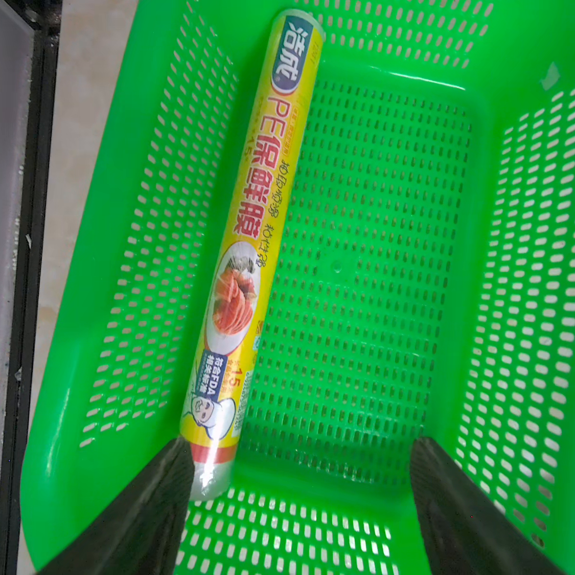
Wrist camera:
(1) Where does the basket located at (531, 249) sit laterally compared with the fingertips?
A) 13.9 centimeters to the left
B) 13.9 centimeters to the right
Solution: B
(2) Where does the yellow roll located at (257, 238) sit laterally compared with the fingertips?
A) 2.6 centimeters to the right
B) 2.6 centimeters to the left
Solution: B
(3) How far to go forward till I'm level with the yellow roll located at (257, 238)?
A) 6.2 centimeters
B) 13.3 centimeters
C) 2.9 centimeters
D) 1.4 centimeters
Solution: B
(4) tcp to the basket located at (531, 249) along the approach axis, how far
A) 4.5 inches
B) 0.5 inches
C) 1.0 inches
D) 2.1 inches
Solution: A
